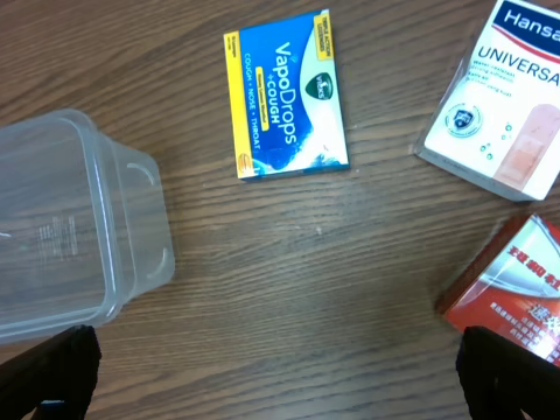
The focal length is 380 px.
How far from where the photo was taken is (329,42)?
0.265m

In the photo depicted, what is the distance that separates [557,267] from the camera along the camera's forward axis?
231 millimetres

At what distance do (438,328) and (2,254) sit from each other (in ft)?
1.260

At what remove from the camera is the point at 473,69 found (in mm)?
235

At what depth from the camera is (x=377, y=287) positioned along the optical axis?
0.922ft

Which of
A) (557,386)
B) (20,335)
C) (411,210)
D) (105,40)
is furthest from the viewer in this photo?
(105,40)

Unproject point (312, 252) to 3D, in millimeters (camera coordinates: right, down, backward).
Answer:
(24, 33, -291)

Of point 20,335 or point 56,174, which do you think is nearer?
point 20,335

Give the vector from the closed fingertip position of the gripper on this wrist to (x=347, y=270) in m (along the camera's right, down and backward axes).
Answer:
(0.052, 0.011, -0.191)

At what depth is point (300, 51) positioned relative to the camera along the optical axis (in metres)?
0.269

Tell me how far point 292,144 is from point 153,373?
0.728ft

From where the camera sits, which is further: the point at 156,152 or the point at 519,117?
the point at 156,152

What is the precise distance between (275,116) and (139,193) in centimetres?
11.3

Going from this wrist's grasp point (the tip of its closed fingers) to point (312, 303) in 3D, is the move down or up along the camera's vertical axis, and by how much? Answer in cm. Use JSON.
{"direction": "down", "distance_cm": 3.7}

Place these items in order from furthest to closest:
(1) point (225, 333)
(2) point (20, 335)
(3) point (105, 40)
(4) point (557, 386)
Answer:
1. (3) point (105, 40)
2. (1) point (225, 333)
3. (2) point (20, 335)
4. (4) point (557, 386)

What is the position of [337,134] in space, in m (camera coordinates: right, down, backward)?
(0.040, -0.052, -0.264)

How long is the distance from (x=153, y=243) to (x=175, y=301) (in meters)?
0.064

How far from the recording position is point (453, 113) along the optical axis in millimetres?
238

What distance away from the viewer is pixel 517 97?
9.08 inches

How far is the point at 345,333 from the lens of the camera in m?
0.285

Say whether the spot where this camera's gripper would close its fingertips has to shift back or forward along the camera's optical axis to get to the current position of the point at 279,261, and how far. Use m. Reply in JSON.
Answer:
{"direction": "forward", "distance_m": 0.201}

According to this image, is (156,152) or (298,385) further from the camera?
(156,152)

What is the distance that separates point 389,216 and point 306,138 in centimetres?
8.4

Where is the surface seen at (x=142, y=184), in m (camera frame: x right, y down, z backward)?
(-0.102, -0.019, -0.278)

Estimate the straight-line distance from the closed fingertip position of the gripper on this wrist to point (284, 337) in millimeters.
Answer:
209

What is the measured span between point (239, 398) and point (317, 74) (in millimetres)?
254

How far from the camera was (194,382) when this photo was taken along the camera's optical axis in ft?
1.008
